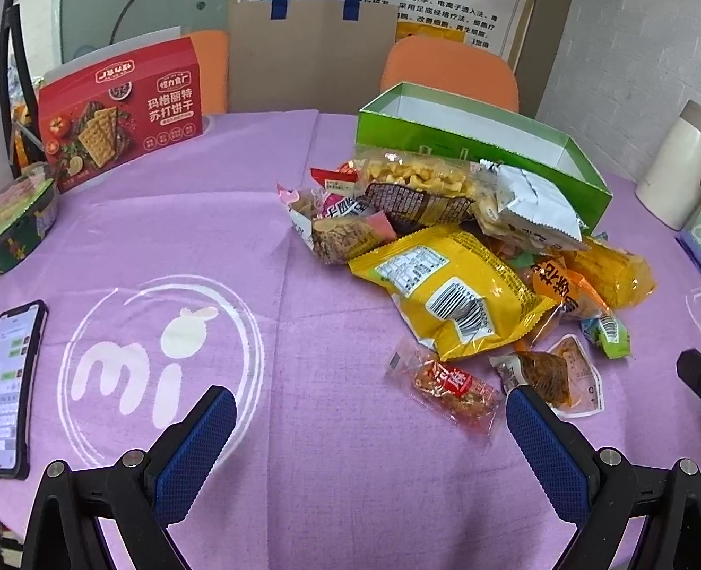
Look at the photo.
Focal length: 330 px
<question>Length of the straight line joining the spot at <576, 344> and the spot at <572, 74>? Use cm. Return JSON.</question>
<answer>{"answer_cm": 102.9}</answer>
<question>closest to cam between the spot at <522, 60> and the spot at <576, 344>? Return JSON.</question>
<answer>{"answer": "spot at <576, 344>"}</answer>
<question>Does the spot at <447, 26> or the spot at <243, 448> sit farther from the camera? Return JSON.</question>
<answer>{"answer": "spot at <447, 26>"}</answer>
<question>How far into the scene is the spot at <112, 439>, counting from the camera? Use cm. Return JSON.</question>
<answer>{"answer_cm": 13.0}</answer>
